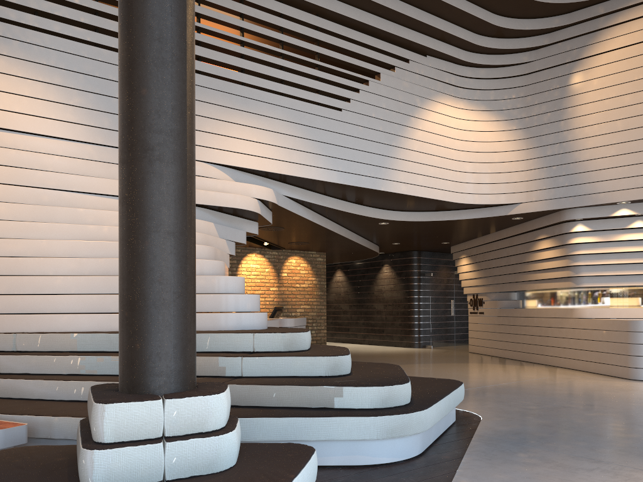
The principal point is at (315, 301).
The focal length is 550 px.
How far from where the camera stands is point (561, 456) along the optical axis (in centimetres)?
409

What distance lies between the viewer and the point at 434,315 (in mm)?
15129

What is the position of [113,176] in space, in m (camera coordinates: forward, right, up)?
(5.99, -2.18, 1.35)

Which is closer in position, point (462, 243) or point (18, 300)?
point (18, 300)

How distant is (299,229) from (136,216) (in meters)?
7.32

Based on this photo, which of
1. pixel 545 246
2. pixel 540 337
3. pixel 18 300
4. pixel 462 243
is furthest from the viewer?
pixel 462 243

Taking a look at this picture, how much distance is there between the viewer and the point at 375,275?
1650 centimetres

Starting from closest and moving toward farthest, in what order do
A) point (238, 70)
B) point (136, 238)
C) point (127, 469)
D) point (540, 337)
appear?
1. point (127, 469)
2. point (136, 238)
3. point (238, 70)
4. point (540, 337)

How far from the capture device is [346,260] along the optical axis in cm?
1620

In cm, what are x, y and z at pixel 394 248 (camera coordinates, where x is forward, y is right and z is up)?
(1488, 214, 140)

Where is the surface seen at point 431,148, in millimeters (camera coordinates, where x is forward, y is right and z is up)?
(8997, 1895, 2479)

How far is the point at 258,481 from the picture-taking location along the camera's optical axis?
2.43 m

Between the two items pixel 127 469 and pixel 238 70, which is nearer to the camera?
pixel 127 469

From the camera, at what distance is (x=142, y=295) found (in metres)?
2.61

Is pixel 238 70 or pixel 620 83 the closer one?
pixel 238 70

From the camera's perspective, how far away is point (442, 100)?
361 inches

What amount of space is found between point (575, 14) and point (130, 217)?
29.0ft

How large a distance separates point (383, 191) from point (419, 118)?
4.76ft

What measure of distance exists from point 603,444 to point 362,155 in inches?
204

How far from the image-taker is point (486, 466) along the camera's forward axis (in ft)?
12.6

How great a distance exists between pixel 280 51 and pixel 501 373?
6.11m

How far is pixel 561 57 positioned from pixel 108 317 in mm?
8135

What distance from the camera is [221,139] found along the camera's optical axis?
22.2 ft
